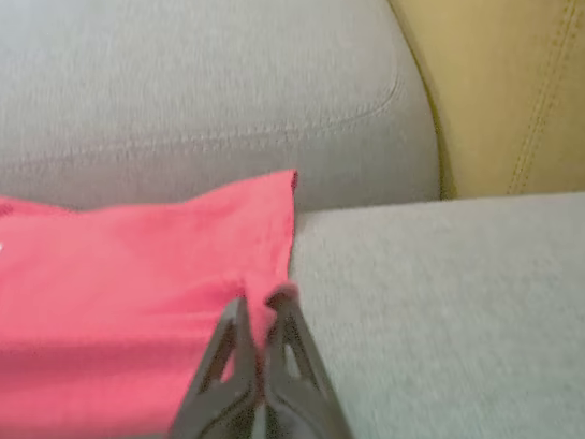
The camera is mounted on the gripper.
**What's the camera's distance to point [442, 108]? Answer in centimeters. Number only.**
43.7

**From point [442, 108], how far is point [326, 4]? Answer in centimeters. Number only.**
13.3

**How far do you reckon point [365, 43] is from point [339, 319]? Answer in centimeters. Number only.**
29.2

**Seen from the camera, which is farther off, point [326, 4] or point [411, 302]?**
point [326, 4]

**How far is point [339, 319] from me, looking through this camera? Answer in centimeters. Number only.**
20.4

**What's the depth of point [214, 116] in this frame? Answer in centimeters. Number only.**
38.2

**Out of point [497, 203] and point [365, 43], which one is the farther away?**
point [365, 43]

